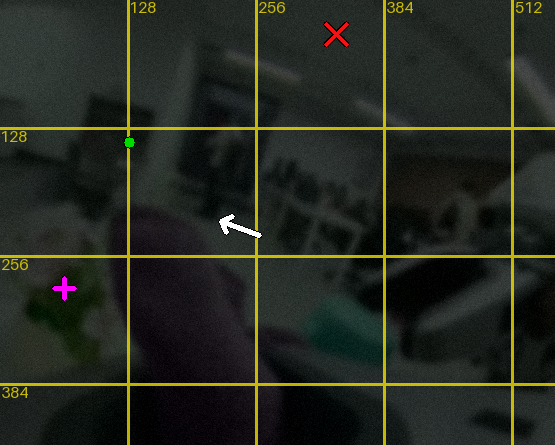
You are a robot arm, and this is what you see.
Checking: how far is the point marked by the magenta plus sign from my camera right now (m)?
Estimated at 0.17 m.
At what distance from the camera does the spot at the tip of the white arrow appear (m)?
The spot at the tip of the white arrow sits about 3.98 m away.
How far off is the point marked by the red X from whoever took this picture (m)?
It's 2.78 m away.
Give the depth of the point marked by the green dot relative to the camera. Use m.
It's roughly 2.68 m from the lens.
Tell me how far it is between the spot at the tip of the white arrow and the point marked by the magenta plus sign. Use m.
I'd say 3.88 m.
